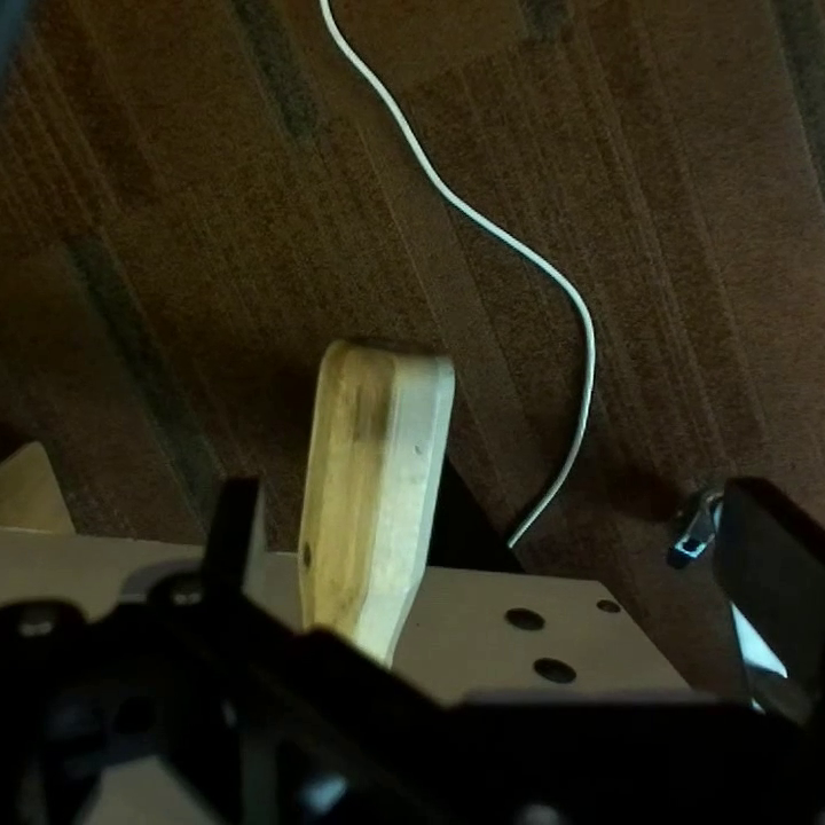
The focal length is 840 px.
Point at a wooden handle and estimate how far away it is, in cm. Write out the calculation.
Position in the image: (384, 387)
Endpoints: (304, 492), (433, 512)
Apparent size = √((433 − 304)² + (512 − 492)²) = 131 px
Real size ≈ 3.5 cm
Depth = focal length × real size ÷ apparent size = 840 × 3.5 ÷ 131 = 22.4 cm
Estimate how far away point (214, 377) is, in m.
1.068
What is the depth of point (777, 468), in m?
1.174
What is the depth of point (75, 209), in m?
1.004
